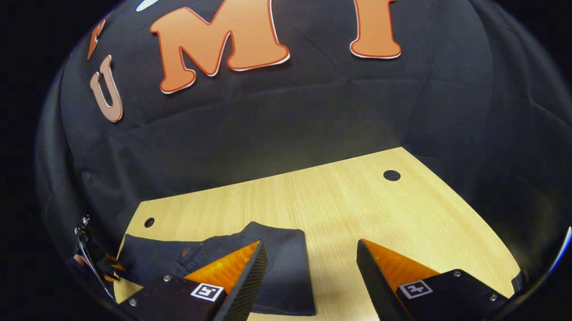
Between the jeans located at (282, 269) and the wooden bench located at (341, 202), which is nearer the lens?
jeans
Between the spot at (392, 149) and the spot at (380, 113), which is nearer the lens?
spot at (380, 113)
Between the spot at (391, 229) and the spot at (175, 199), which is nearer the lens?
spot at (391, 229)
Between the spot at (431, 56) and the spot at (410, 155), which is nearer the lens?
spot at (431, 56)
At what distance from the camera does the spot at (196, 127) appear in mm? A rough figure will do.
477
